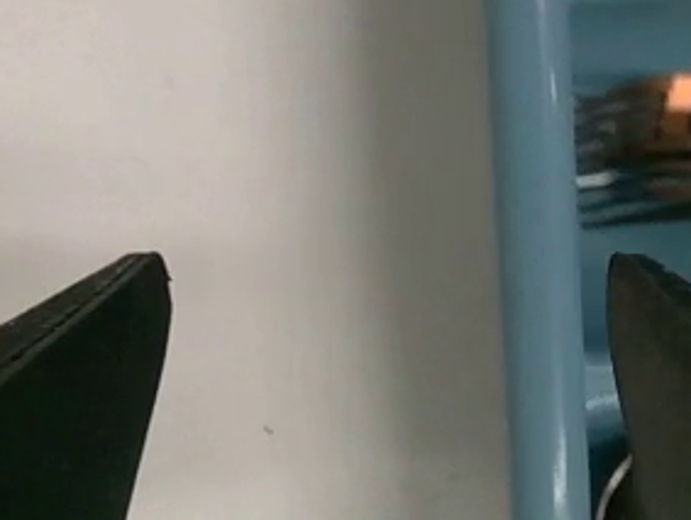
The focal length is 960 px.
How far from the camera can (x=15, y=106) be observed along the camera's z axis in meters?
0.30

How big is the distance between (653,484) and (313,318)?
8.07 inches

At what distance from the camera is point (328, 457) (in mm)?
330

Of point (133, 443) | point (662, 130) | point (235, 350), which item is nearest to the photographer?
point (133, 443)

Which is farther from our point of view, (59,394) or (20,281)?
(20,281)

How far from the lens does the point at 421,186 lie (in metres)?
0.31

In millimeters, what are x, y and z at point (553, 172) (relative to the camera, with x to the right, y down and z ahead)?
(49, -21, 220)

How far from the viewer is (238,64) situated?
299mm

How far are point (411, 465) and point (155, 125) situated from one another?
5.59 inches

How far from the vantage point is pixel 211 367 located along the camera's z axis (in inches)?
12.61

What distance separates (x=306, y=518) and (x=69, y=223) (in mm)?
126

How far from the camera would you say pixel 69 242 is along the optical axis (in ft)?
1.01

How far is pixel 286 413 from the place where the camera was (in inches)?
12.82

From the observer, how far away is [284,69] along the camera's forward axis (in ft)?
0.99

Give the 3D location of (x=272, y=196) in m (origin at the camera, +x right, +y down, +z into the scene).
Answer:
(-0.023, -0.021, 0.309)

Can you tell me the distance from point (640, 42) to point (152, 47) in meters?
0.15

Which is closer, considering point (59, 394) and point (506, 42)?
point (59, 394)

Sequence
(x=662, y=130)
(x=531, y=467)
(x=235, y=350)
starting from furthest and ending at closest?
(x=235, y=350), (x=662, y=130), (x=531, y=467)

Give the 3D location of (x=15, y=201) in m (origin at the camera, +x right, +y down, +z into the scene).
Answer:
(-0.102, -0.019, 0.304)

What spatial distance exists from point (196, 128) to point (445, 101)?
0.08m

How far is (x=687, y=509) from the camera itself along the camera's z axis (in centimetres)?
10.5

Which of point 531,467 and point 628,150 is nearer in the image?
point 531,467

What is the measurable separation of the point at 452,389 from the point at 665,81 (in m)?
0.12
